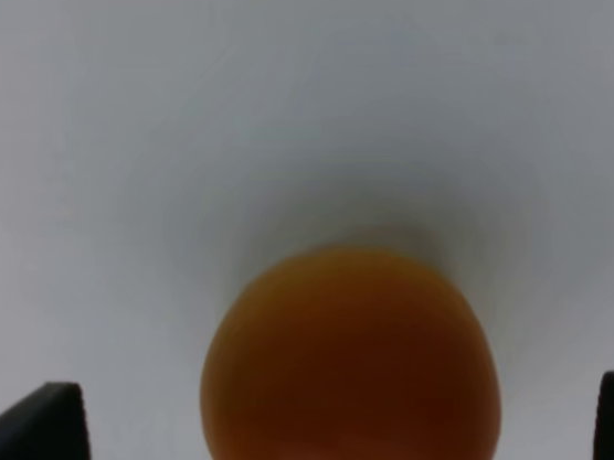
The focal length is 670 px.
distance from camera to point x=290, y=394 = 13.0 centimeters.
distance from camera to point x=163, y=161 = 16.5 centimeters.
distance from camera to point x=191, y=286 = 17.3 centimeters.
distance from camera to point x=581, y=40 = 15.9 centimeters.
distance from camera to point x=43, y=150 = 16.5 centimeters.
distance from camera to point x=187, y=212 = 16.8 centimeters.
